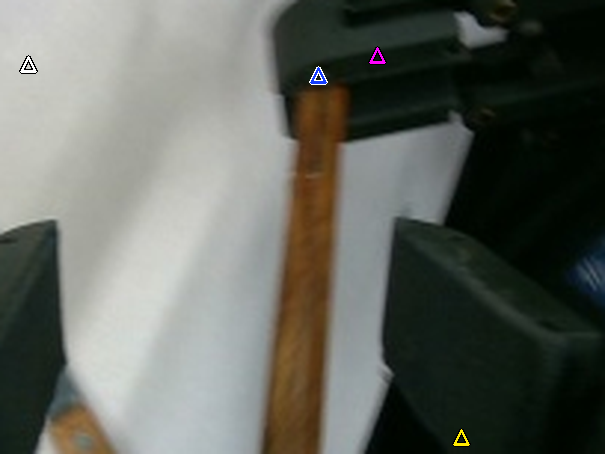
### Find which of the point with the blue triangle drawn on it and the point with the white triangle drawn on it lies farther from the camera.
the point with the white triangle drawn on it

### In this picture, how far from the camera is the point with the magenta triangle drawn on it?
14.4 cm

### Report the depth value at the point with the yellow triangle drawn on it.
8.8 cm

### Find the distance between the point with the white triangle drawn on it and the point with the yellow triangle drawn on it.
18.3 cm

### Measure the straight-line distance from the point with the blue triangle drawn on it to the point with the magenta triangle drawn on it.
1.3 cm

